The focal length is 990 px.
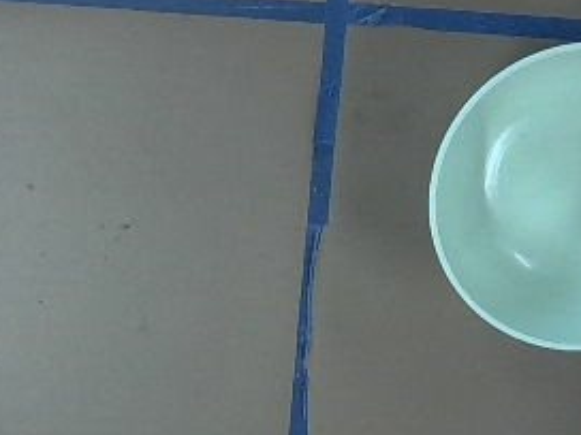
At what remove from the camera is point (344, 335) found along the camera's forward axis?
1.634ft

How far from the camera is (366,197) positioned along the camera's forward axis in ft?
1.58

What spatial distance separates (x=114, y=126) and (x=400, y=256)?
6.02 inches

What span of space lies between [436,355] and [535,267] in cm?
6.7

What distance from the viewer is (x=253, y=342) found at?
49.9cm

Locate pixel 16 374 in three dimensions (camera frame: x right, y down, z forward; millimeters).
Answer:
(-138, 79, 504)

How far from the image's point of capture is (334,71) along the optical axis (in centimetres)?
47.0

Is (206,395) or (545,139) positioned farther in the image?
(206,395)

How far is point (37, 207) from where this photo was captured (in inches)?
19.08

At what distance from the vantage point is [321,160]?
1.572ft

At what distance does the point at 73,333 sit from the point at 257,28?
0.18m

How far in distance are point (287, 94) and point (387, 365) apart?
145mm

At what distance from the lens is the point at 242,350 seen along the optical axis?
1.640 ft

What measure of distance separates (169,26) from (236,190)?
84 millimetres

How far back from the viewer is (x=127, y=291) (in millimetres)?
494

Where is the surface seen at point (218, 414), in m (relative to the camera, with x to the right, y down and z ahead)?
(-0.036, 0.100, 0.507)

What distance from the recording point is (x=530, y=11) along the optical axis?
0.46 meters

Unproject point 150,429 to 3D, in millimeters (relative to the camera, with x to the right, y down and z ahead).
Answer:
(-71, 108, 509)
